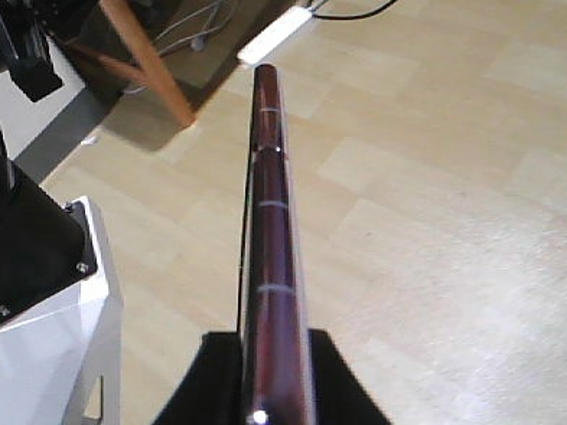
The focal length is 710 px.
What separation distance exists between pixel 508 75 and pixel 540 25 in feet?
0.477

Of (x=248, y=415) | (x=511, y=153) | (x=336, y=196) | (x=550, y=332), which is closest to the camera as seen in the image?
(x=248, y=415)

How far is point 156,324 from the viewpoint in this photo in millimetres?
1500

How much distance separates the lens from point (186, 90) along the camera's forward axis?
1.920 m

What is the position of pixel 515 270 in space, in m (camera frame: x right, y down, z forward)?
(0.397, 0.099, 1.235)

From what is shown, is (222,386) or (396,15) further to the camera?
(396,15)

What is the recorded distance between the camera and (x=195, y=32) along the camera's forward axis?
80.99 inches

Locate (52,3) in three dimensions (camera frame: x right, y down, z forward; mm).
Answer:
(-136, -124, 418)

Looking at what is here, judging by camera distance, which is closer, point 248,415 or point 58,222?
point 248,415

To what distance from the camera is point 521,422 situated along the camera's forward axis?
109.5 centimetres

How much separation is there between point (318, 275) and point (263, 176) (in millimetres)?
1303

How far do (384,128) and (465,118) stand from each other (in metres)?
0.170

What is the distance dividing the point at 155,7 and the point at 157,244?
91.6cm

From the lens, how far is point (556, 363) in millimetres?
1125

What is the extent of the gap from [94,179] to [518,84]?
1.051m

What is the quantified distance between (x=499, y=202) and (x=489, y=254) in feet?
0.376

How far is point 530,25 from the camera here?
5.084ft

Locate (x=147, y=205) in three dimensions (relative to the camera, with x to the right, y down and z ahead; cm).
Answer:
(-32.9, -1.7, 171.5)

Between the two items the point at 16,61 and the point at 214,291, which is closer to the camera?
the point at 16,61

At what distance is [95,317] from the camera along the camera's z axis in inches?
20.83

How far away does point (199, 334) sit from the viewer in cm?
144.9

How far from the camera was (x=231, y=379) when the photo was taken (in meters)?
0.096

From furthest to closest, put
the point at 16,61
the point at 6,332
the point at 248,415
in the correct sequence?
the point at 6,332 → the point at 16,61 → the point at 248,415
